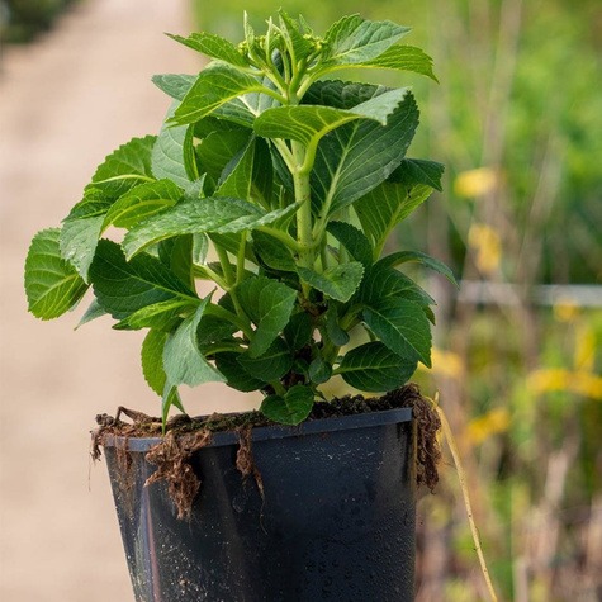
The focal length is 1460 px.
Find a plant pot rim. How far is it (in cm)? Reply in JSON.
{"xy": [280, 429], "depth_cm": 79.5}
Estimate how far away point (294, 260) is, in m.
0.832
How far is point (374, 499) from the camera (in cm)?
81.6
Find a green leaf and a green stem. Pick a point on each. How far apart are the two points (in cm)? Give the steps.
Green leaf: at (200, 221), depth: about 76.6 cm
Green stem: at (231, 283), depth: about 85.2 cm
Gap across the image: about 3.4 cm
Depth gap = 85.2 - 76.6 = 8.6 cm
Straight-line distance = sqrt(gap across the image^2 + depth gap^2) = sqrt(3.4^2 + 8.6^2) = 9.2 cm
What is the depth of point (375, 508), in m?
0.817
